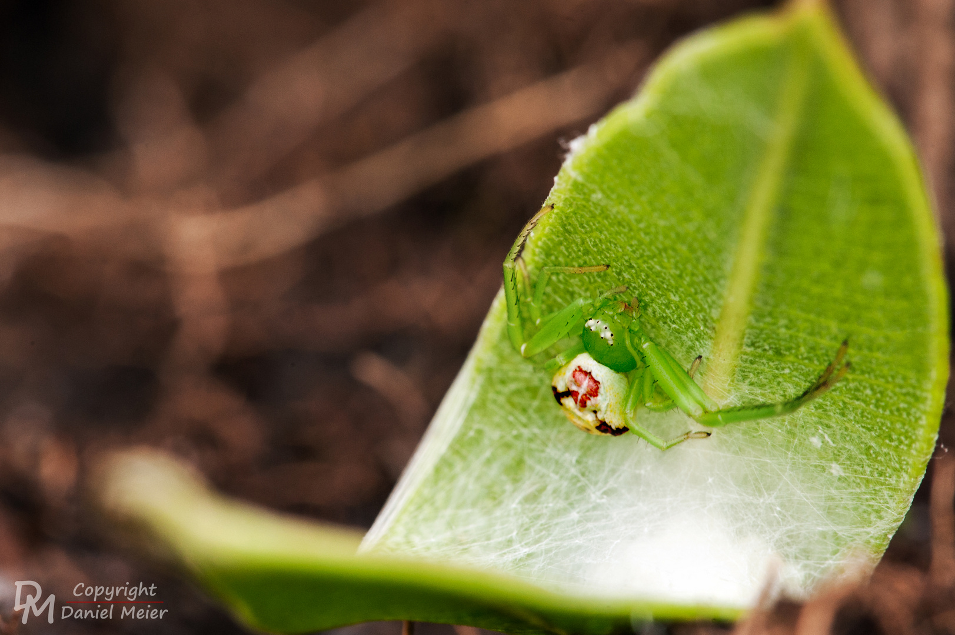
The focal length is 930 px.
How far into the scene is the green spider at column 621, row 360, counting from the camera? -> 4.4 cm
